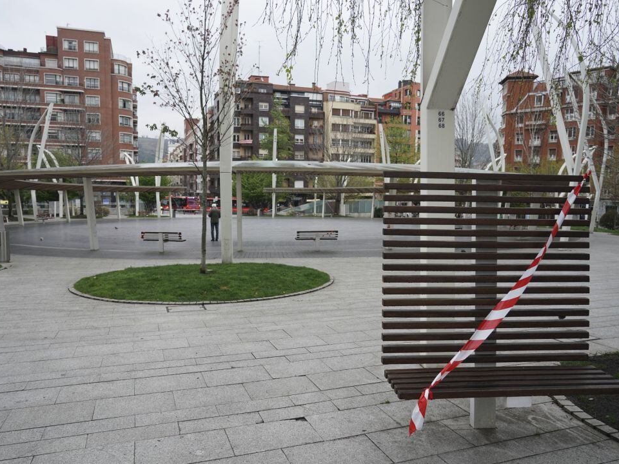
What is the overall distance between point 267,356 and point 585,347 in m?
3.22

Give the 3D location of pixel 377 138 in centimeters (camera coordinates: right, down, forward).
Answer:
(882, -1219, 6151)

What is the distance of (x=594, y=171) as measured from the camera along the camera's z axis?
28.3m

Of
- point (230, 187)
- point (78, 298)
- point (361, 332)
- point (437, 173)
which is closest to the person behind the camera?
point (437, 173)

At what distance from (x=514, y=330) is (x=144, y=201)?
53.6 metres

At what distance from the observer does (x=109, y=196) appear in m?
76.2

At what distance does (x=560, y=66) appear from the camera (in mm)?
5028

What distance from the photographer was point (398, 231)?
3.54m

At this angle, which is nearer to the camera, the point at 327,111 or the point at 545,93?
the point at 545,93

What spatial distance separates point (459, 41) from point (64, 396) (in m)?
4.68

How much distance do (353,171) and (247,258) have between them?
5.04 metres

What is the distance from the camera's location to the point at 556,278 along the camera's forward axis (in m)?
3.67

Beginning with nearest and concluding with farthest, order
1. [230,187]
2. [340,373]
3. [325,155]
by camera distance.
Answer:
[340,373], [230,187], [325,155]

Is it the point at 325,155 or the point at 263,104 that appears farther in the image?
the point at 263,104

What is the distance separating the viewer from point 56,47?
6967 cm

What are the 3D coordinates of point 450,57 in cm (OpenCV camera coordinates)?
(120, -149, 405)

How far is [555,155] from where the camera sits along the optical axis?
57.2 meters

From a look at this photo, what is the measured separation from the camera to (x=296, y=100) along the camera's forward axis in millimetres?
75596

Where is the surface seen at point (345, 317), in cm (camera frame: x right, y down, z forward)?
(57, 136, 754)

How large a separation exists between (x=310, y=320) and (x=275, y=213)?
46532mm

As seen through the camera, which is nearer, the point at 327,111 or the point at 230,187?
the point at 230,187

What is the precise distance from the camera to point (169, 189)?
31716 mm

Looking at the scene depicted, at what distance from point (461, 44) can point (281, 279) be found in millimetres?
7161
